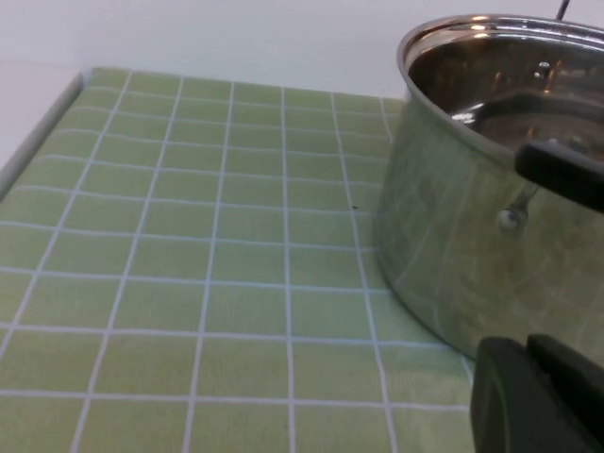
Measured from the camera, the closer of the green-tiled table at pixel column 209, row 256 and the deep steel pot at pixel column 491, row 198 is the deep steel pot.
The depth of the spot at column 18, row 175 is 42.7 centimeters.
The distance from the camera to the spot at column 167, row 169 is 44.1 centimeters.
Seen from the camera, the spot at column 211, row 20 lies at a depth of 54.1 centimeters.
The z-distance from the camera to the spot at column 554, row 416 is 8.1 centimeters.
